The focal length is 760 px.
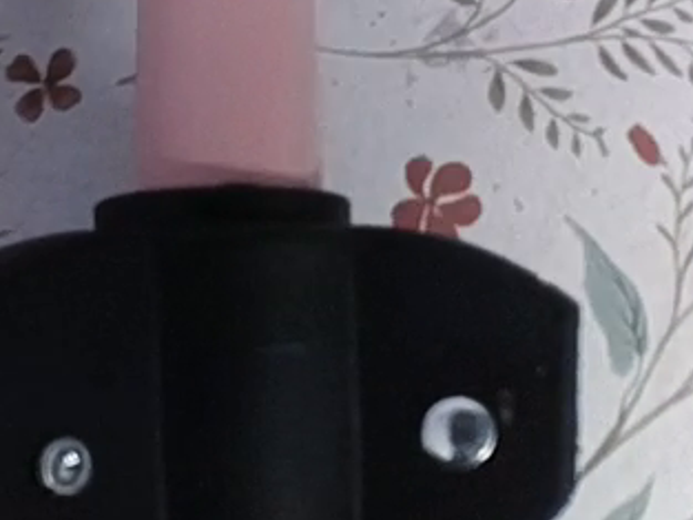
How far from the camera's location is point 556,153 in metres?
0.136

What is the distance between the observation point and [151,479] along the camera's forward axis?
5.6cm

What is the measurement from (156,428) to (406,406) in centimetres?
2.0

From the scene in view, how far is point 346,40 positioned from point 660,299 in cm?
7.9

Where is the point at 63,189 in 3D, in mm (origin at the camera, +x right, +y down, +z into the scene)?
(-44, -11, 112)

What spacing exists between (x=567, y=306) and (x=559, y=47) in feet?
0.294

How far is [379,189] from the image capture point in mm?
126

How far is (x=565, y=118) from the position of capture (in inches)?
5.39

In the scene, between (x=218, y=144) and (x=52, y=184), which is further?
(x=52, y=184)

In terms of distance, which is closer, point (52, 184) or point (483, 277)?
point (483, 277)

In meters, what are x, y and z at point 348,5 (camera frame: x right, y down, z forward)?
(0.001, -0.044, 0.126)

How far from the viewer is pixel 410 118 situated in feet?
0.420

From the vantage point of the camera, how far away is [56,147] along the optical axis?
0.366ft

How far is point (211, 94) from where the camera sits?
0.067 m

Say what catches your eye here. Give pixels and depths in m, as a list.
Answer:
- black collar (222, 381): 0.056 m

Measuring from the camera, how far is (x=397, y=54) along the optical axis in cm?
12.8

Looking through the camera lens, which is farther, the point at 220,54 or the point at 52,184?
the point at 52,184

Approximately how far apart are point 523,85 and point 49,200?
8.6 centimetres
